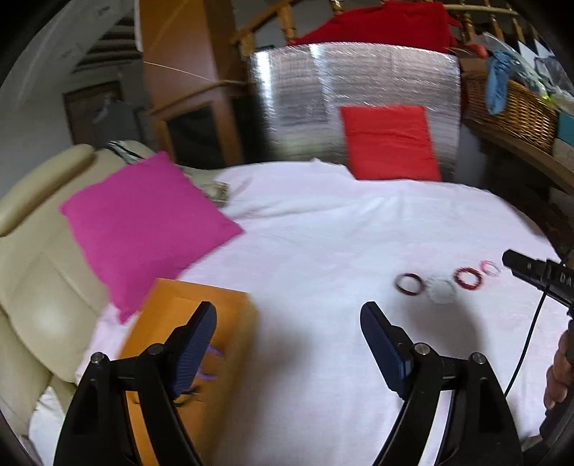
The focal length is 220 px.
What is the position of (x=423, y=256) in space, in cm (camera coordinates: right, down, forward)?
(27.7, 2.1, 38.7)

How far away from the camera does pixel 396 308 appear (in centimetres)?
31.8

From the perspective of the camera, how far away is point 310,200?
630 mm

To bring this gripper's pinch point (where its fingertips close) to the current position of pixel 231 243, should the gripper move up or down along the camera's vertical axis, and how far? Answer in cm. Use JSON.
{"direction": "up", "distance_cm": 4.3}

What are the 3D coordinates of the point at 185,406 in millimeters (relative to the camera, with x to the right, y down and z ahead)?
(-149, 236, 237)

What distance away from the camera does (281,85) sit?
830mm

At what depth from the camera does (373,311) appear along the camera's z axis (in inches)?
3.86

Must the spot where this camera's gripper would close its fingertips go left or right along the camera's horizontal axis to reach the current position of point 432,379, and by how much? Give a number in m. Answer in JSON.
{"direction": "right", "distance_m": 0.048}

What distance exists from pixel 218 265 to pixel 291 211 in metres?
0.263

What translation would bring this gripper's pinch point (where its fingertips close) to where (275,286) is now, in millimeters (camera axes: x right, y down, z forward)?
(-21, 40, 273)

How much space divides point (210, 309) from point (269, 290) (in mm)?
298

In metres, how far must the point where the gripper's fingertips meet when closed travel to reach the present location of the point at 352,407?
0.204

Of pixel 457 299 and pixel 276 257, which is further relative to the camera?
pixel 276 257

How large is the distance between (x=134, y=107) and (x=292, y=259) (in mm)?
4765

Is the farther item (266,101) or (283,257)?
(266,101)

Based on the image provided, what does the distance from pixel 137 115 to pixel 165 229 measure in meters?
4.524

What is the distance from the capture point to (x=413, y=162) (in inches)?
29.05

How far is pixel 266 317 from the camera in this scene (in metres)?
0.350

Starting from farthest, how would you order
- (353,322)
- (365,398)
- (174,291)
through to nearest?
(174,291)
(353,322)
(365,398)

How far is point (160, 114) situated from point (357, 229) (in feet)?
3.273

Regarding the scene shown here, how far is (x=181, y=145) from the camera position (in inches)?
35.11

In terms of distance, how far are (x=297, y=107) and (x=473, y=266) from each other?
95.6cm

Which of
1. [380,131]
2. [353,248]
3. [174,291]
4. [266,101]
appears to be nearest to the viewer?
[174,291]

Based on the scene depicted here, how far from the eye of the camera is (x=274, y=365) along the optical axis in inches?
11.04

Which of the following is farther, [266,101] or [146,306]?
[266,101]

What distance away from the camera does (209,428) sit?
187 mm

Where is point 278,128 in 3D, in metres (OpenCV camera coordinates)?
(-0.040, -0.584, 0.983)
